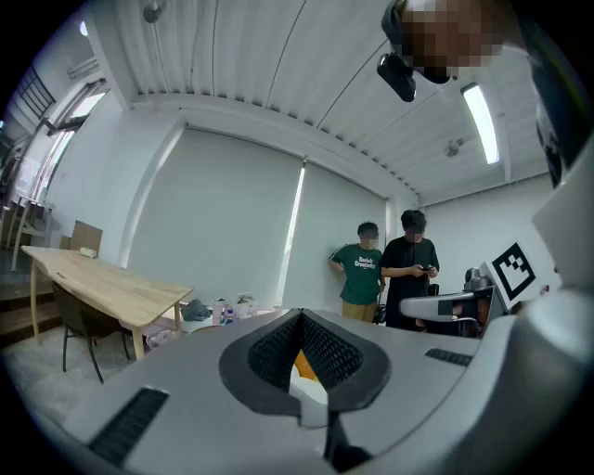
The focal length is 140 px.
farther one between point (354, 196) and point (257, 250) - point (354, 196)
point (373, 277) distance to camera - 1.4 m
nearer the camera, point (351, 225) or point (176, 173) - point (176, 173)
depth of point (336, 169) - 2.0 m
